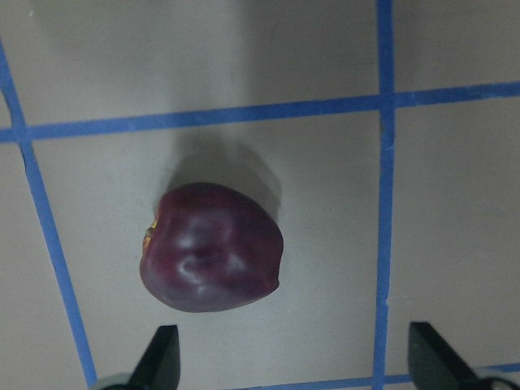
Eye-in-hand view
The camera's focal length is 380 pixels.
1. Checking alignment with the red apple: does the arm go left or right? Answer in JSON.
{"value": "left"}
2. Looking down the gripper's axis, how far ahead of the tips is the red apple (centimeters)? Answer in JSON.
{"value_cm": 5.4}
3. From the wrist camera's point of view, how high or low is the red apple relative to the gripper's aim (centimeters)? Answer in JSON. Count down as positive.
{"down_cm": -2.4}
